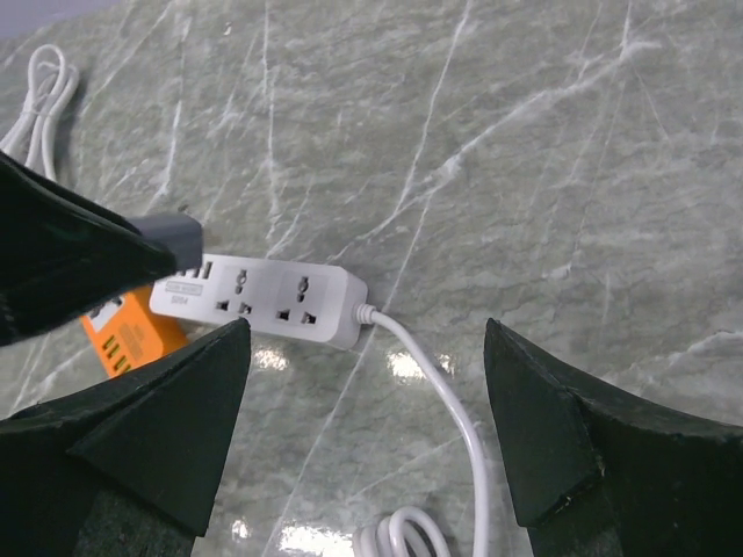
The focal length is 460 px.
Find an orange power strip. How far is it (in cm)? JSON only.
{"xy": [130, 337], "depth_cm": 33.1}
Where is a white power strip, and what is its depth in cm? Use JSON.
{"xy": [295, 301], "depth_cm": 29.1}
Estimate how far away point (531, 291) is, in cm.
27.1
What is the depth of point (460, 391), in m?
0.268
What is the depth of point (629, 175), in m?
0.271
